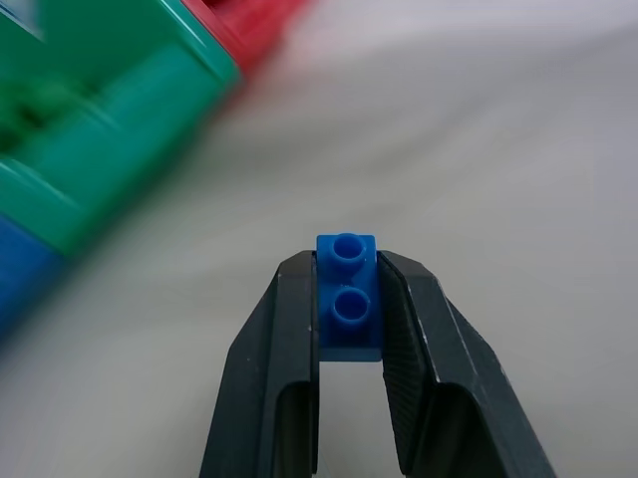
Could you work out the distance between the point at <340, 243> and the blue block located at <346, 300>? No need to be exact.

17 millimeters.

Is the point at <471, 354> or is the point at <344, 246> the farther one from the camera?
(1) the point at <344, 246>
(2) the point at <471, 354>

1

Tell me the distance from the camera to the blue block located at <346, 300>.
(1) 84 millimeters
(2) 151 millimeters

1

Measure the straight-line distance from the point at <442, 306> to the point at <411, 411>. No need to be exact.

19 millimeters.

The point at <395, 280> is how far from the point at <344, 246>?
(1) 9 millimeters
(2) 20 millimeters

2

Depth estimate for the point at <395, 280>, please.
(1) 40 millimeters
(2) 79 millimeters
(3) 156 millimeters
(4) 308 millimeters

2

What is the true 3D distance from the point at <316, 259> to the point at <471, 354>?
(1) 79 millimeters
(2) 41 millimeters

2

Between the point at <411, 411> and the point at <316, 259>, which is nearer the lens?
(1) the point at <411, 411>
(2) the point at <316, 259>

1

